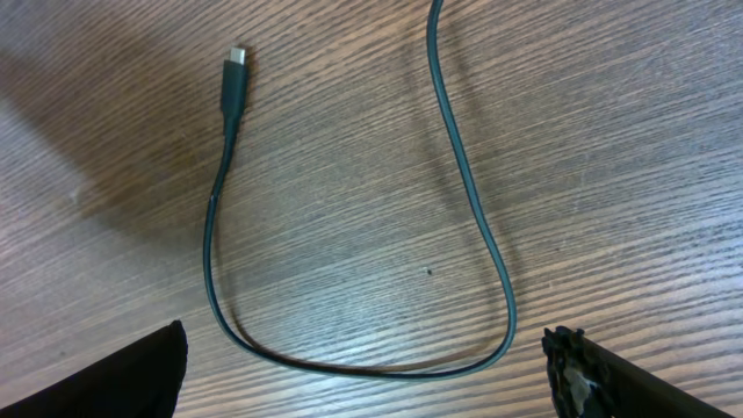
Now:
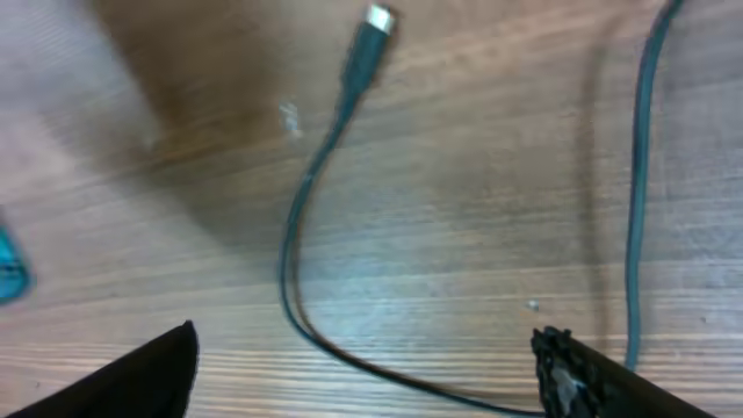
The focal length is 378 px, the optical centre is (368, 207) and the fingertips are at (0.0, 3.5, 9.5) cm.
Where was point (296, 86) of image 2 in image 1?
[190, 122]
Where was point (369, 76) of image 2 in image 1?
[242, 103]
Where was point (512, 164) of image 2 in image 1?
[372, 151]
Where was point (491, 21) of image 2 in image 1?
[323, 42]
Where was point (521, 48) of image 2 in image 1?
[351, 57]
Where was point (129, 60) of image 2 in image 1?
[45, 127]
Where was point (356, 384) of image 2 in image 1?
[305, 386]
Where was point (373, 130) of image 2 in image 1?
[258, 146]
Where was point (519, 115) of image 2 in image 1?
[365, 110]
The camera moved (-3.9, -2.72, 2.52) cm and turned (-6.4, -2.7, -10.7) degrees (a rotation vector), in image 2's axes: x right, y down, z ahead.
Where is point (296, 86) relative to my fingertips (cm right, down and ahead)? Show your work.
In image 1: (190, 122)
Lens distortion: small
With the camera's turn undone = (190, 122) rotated by (6.4, 2.7, 10.7) degrees = (228, 48)
Disparity in x = 228 - 296 = -68 px
Pixels from centre = 228 - 368 = -140 px
Depth = (focal length * move right - pixels from centre * move ahead) / disparity = (378 * (-3.9) - (-140) * 2.52) / (-68) = (-1474.2 - (-352.8)) / (-68) = -1121.4 / (-68) = 16.5 cm
Right of the camera = (x - centre x) * depth / focal length = (296 - 368) * 16.5 / 378 = -3.1 cm
Down from the camera = (y - centre y) * depth / focal length = (86 - 207) * 16.5 / 378 = -5.3 cm
Offset = (right, down, depth) - fingertips = (-3.1, -5.3, 16.5) - (0.0, 3.5, 9.5) = (-3.1, -8.8, 7.0) cm
Between the fingers? no
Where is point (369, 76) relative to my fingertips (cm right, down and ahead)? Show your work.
In image 1: (242, 103)
Lens distortion: small
With the camera's turn undone = (242, 103) rotated by (6.4, 2.7, 10.7) degrees = (283, 37)
Disparity in x = 283 - 369 = -86 px
Pixels from centre = 283 - 368 = -85 px
Depth = (focal length * move right - pixels from centre * move ahead) / disparity = (378 * (-3.9) - (-85) * 2.52) / (-86) = (-1474.2 - (-214.2)) / (-86) = -1260 / (-86) = 14.7 cm
Right of the camera = (x - centre x) * depth / focal length = (369 - 368) * 14.7 / 378 = 0.0 cm
Down from the camera = (y - centre y) * depth / focal length = (76 - 207) * 14.7 / 378 = -5.1 cm
Offset = (right, down, depth) - fingertips = (0.0, -5.1, 14.7) - (0.0, 3.5, 9.5) = (0.0, -8.6, 5.2) cm
Between the fingers? no
